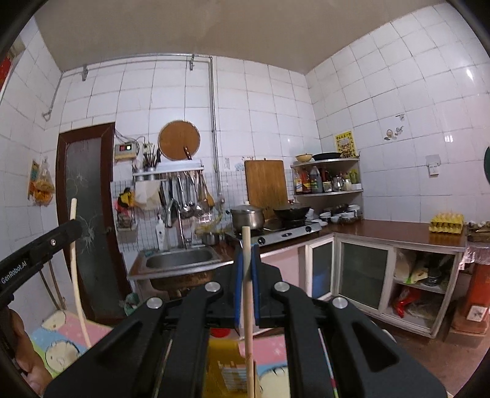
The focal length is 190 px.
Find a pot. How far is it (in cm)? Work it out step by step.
Pixel: (244, 214)
Endpoints: (232, 220), (263, 215)
Apparent size = √((263 − 232)² + (220 − 215)²) = 31 px
Actual size ≈ 22.5 cm
Distance = focal length × actual size / apparent size = 190 × 22.5 / 31 = 137.9 cm
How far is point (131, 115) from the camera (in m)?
1.320
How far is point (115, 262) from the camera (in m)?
1.270
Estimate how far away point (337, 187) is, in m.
1.679
